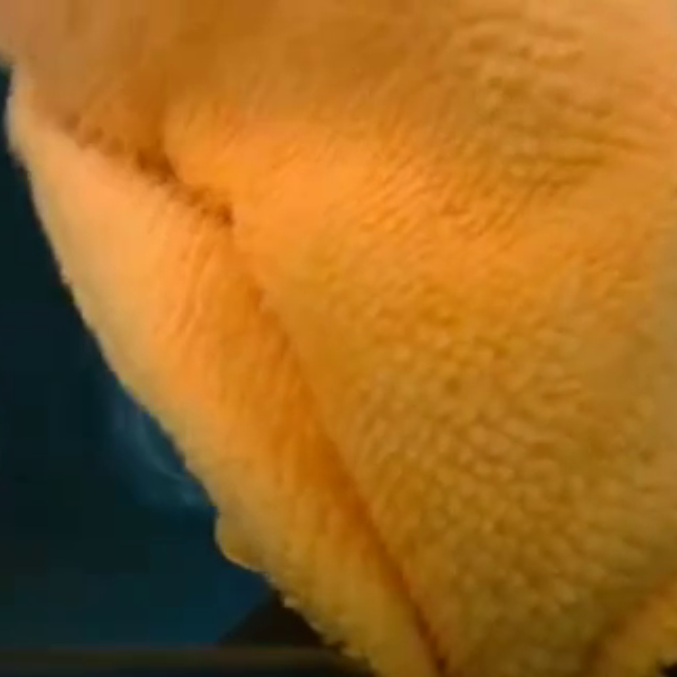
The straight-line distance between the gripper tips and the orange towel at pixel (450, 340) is 57 millimetres.
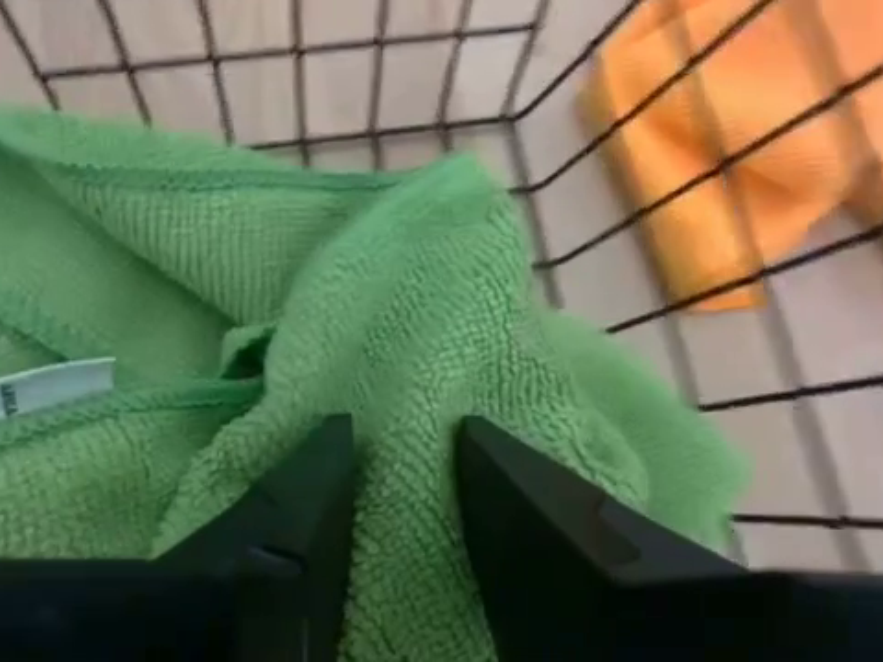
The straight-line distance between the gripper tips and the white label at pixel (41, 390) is 71 millimetres.
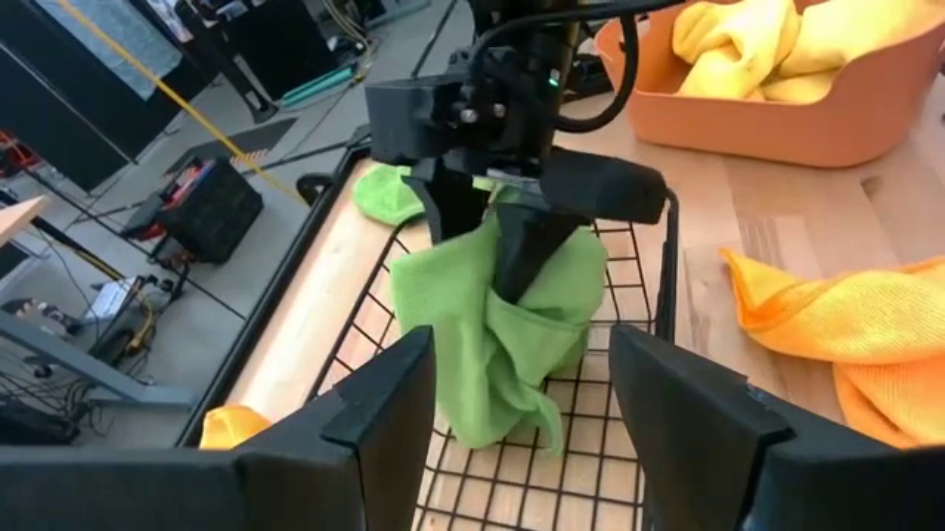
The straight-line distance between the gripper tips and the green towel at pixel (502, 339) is 179 millimetres.
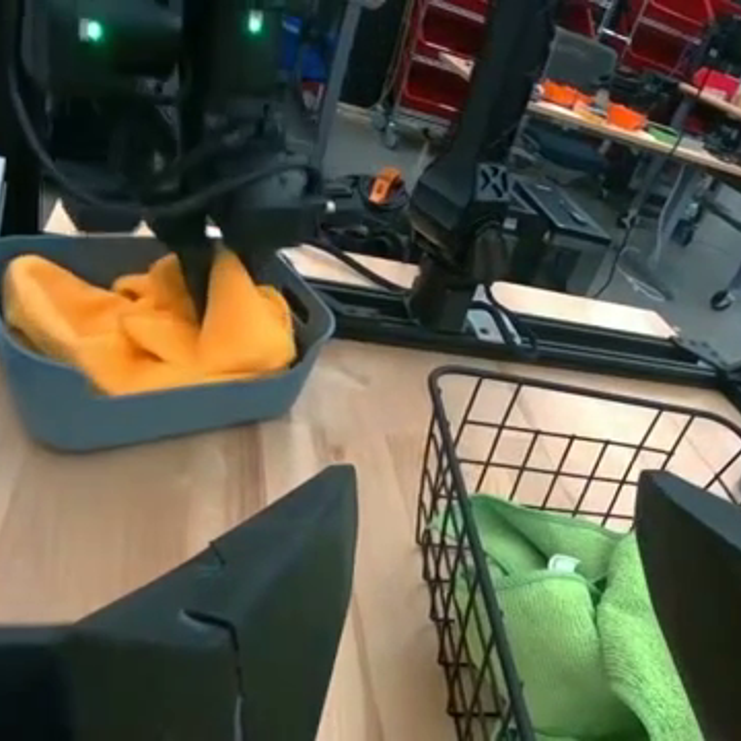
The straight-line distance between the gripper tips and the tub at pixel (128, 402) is 334 millimetres.
